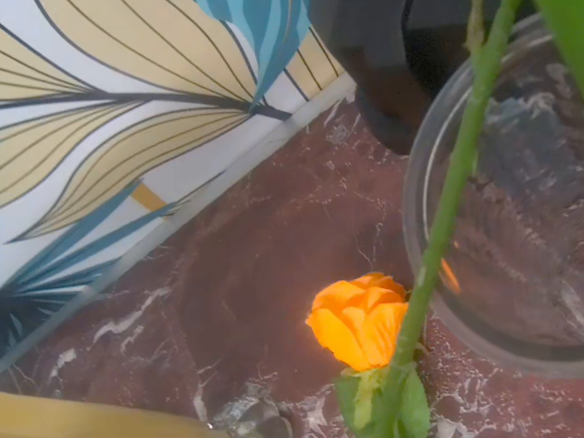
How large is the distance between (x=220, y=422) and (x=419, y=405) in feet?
0.565

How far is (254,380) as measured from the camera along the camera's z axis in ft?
1.326

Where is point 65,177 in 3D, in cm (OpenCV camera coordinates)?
(-18.2, -2.7, 47.5)

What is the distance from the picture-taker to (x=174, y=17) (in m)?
0.382

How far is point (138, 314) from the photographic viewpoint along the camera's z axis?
51.5 cm

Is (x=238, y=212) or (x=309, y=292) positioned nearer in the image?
(x=309, y=292)

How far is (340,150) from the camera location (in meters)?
0.401

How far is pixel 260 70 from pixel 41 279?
328 millimetres

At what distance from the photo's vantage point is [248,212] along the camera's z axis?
0.451m

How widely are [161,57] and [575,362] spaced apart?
0.371 meters

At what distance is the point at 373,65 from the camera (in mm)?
185

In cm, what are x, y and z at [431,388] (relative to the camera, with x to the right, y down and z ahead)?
(9.3, 10.5, 30.5)

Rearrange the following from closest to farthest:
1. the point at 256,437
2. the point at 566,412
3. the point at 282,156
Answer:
the point at 566,412 < the point at 256,437 < the point at 282,156

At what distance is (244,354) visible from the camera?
41.8cm

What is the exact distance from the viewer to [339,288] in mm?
309

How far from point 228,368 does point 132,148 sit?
19.1 centimetres

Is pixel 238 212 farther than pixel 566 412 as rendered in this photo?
Yes

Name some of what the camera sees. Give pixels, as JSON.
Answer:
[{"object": "clear vase", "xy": [566, 360]}, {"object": "green stem", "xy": [395, 394]}]
